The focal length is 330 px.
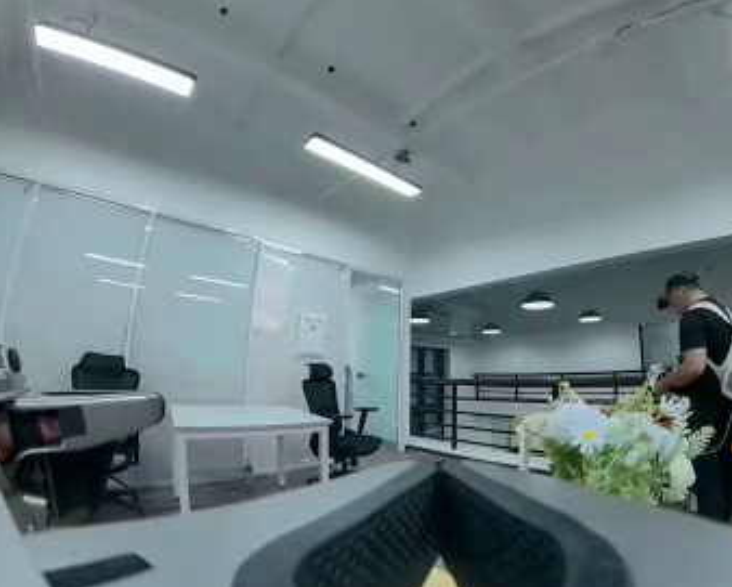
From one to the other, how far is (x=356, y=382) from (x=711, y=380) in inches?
135.58

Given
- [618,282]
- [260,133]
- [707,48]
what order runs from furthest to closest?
[618,282], [260,133], [707,48]

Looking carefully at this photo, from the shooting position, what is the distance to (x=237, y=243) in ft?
10.774

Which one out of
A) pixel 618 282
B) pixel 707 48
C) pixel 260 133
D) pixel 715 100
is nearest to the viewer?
pixel 707 48

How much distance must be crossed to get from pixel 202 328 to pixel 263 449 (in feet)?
4.046

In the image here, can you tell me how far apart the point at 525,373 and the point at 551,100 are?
412.4 centimetres

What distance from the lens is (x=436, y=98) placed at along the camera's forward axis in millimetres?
2834

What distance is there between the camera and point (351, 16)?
219.3cm

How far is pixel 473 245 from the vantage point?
12.440 ft

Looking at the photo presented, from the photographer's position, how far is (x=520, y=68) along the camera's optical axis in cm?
235.3

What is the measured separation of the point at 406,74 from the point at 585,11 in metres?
1.609

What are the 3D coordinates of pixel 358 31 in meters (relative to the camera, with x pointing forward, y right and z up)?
(2.318, -0.158, 2.127)

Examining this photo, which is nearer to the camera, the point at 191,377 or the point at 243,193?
the point at 191,377

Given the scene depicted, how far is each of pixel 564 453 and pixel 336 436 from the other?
2.727m

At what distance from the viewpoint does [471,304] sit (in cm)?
519.6

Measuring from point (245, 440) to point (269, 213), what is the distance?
2280 millimetres

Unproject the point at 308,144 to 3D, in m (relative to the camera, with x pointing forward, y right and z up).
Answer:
(2.514, -0.481, 1.167)

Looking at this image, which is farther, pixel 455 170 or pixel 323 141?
pixel 455 170

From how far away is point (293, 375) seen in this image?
3345mm

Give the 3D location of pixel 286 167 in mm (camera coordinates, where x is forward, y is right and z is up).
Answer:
(3742, -944, 1439)

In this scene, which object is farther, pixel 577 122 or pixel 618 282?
pixel 618 282

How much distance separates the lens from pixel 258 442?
292.5 cm

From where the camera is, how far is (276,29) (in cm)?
232.8
